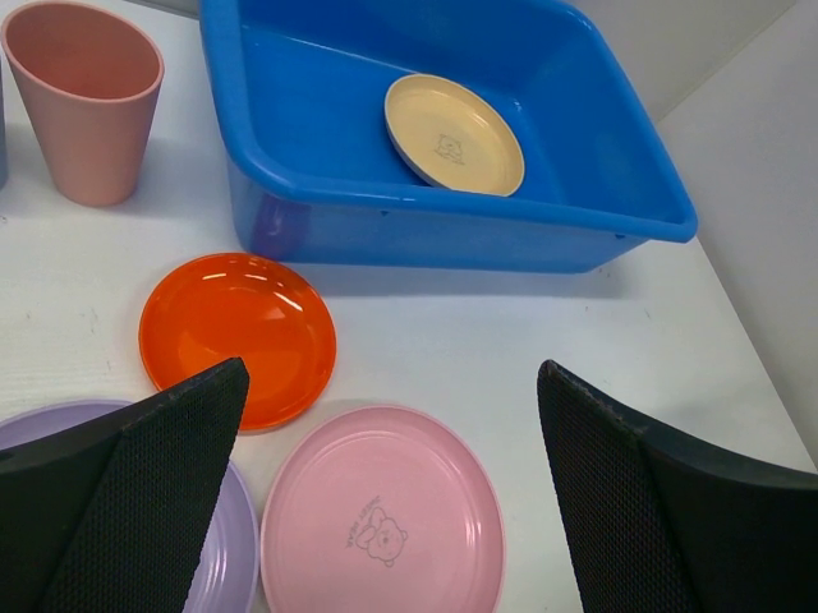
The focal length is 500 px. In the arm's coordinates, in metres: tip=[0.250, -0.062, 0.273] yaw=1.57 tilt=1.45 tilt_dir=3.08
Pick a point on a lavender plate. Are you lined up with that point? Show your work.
Lavender plate: at (223, 586)
Spot straight below the gripper: (233, 508)
Gap right in the image ≈ 0.003 m
Gap up in the image ≈ -0.048 m
Image right, in the arm's axes = (cos(yaw), sin(yaw)) = (cos(1.57), sin(1.57)) = (0.001, 1.000)
Image up, in the arm's axes = (-sin(yaw), cos(yaw)) = (-1.000, 0.001)
Move = gap right × image right + gap up × image up = 0.003 × (0.001, 1.000) + (-0.048) × (-1.000, 0.001) = (0.048, 0.003) m
Target = tip + move = (0.250, -0.062) + (0.048, 0.003) = (0.298, -0.059) m
Distance to move = √(0.048² + 0.003²) = 0.048 m
Lined up (within 0.02 m)? 0.048 ≥ 0.02, so no
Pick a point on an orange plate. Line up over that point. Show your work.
Orange plate: at (225, 305)
Spot straight below the gripper: (233, 508)
Gap right in the image ≈ -0.035 m
Gap up in the image ≈ 0.152 m
Image right, in the arm's axes = (cos(yaw), sin(yaw)) = (cos(1.57), sin(1.57)) = (0.001, 1.000)
Image up, in the arm's axes = (-sin(yaw), cos(yaw)) = (-1.000, 0.001)
Move = gap right × image right + gap up × image up = -0.035 × (0.001, 1.000) + 0.152 × (-1.000, 0.001) = (-0.152, -0.035) m
Target = tip + move = (0.250, -0.062) + (-0.152, -0.035) = (0.098, -0.097) m
Distance to move = √((-0.152)² + (-0.035)²) = 0.156 m
Lined up before the move (within 0.02 m)? 0.156 ≥ 0.02, so no
